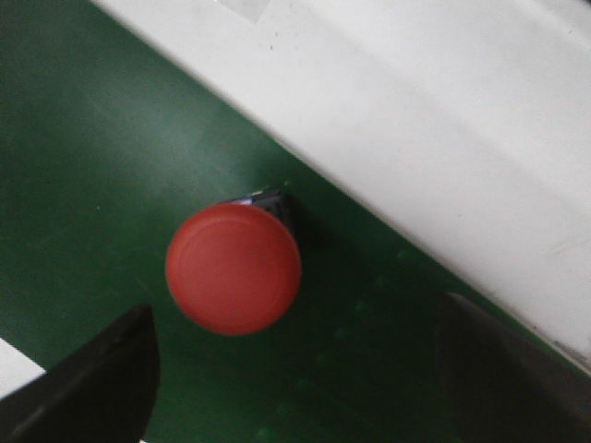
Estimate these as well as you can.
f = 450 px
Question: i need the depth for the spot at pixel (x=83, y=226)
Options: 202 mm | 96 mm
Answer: 202 mm

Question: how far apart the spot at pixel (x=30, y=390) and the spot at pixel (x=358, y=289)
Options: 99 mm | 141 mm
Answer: 141 mm

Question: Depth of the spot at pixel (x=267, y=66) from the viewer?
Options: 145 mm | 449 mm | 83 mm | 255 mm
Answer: 255 mm

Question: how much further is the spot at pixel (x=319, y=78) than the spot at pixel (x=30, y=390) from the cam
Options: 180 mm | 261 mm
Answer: 180 mm

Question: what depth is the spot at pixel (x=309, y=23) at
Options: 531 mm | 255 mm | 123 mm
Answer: 255 mm

